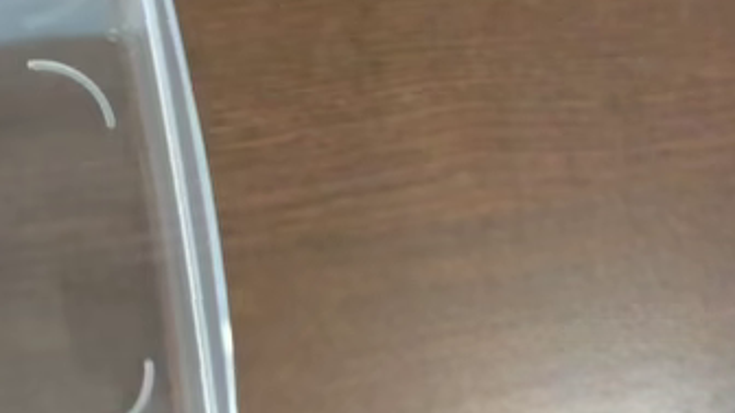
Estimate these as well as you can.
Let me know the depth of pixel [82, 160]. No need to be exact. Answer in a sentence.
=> The depth is 26 centimetres.
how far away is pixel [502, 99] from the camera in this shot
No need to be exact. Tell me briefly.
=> 31 centimetres from the camera.
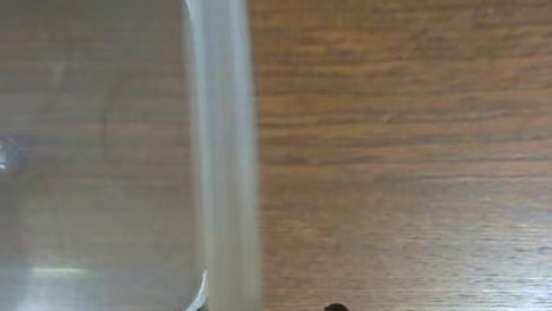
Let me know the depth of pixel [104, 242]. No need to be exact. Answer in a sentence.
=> The depth is 17 centimetres.
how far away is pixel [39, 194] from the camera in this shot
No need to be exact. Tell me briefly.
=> 17 centimetres from the camera.
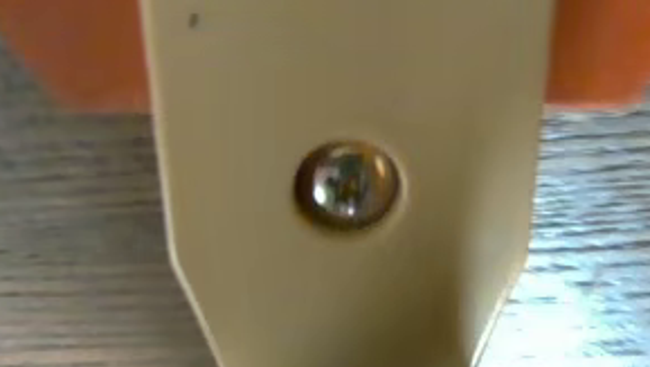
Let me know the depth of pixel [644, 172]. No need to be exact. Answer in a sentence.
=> The depth is 9 centimetres.
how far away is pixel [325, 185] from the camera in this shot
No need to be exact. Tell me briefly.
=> 6 centimetres from the camera.
